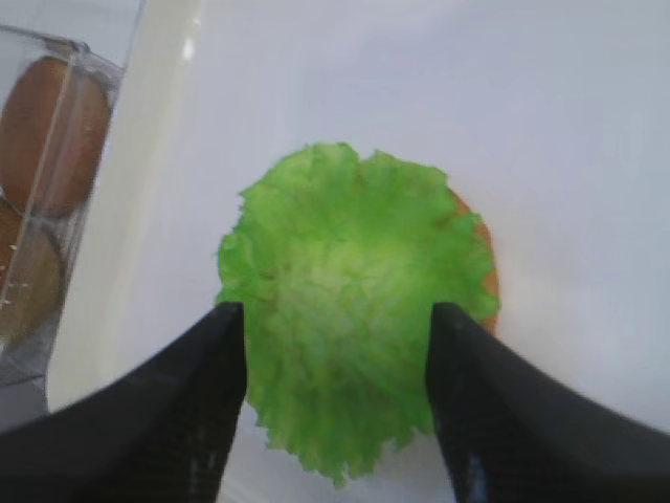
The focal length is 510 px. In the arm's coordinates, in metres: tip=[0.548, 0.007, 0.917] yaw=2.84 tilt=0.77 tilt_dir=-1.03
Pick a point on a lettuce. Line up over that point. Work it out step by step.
Lettuce: at (351, 304)
Spot straight below the gripper: (403, 331)
Offset right in the picture ≈ -0.014 m
Offset up in the picture ≈ 0.008 m
Picture right, in the arm's axes = (cos(yaw), sin(yaw)) = (cos(2.84), sin(2.84)) = (-0.955, 0.297)
Picture up, in the arm's axes = (-sin(yaw), cos(yaw)) = (-0.297, -0.955)
Move = offset right × picture right + offset up × picture up = -0.014 × (-0.955, 0.297) + 0.008 × (-0.297, -0.955) = (0.011, -0.012) m
Target = tip + move = (0.548, 0.007) + (0.011, -0.012) = (0.559, -0.005) m
Distance to move = √(0.011² + (-0.012)²) = 0.016 m
Lined up to begin with (within 0.02 m)? 0.016 < 0.02, so yes
